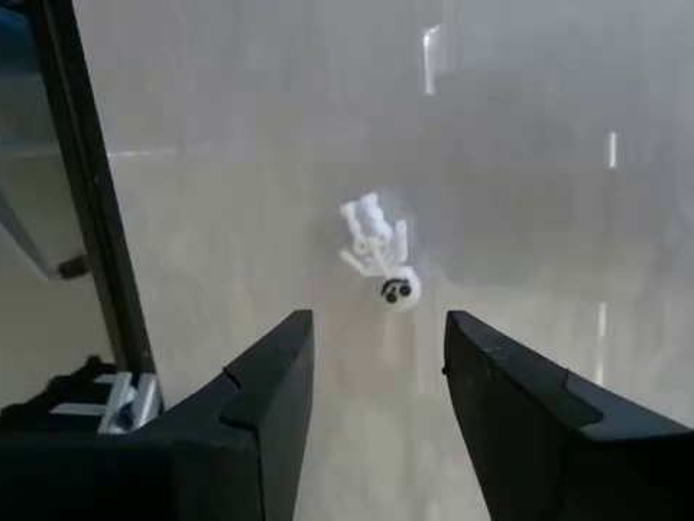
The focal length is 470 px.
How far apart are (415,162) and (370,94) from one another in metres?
0.022

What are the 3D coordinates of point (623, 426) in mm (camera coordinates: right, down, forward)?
(36, 21, 61)

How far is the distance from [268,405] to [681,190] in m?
0.114

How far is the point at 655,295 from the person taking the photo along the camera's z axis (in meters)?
0.126

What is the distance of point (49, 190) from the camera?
0.175 meters

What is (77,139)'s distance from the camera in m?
0.157

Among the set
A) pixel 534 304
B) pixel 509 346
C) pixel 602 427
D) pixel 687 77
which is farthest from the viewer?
pixel 534 304

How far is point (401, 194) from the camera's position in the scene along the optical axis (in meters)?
0.135

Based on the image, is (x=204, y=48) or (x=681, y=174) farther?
(x=204, y=48)

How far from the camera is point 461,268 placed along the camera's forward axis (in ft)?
0.448

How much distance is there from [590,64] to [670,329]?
2.89 inches

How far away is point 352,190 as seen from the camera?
0.454ft

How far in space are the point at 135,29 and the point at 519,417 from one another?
0.147 m

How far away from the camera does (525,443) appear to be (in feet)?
0.238

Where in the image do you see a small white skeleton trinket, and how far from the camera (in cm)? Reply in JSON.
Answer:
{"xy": [380, 258], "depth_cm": 14.1}

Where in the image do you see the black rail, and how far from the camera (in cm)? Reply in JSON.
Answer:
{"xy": [96, 217], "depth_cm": 16.3}

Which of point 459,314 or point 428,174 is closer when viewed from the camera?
point 459,314

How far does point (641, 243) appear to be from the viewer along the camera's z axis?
0.123 meters

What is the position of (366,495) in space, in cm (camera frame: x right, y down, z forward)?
(0.7, 8.4, 16.8)
